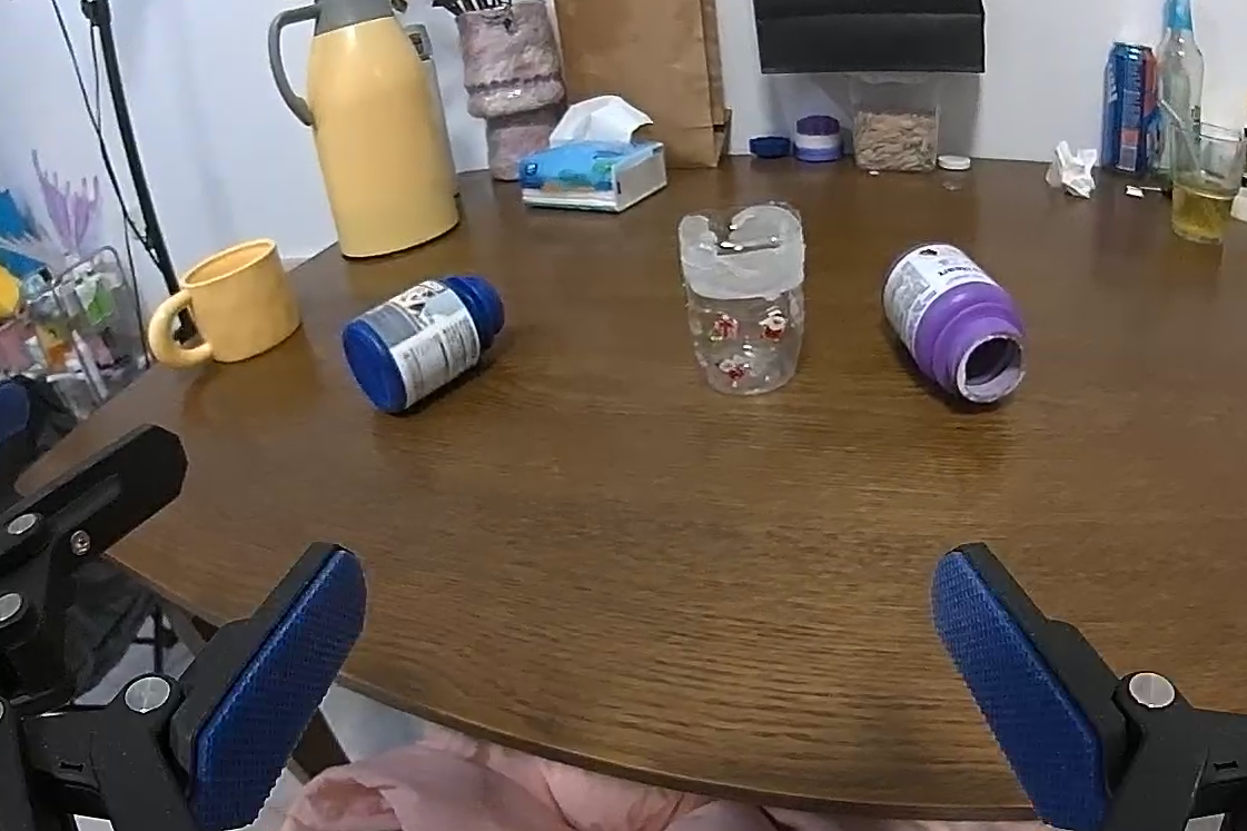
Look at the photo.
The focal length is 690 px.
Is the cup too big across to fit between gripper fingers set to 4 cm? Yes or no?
yes

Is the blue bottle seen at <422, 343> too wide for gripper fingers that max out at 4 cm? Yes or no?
yes

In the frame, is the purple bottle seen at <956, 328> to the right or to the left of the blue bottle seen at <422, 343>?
right

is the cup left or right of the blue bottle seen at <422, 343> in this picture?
right

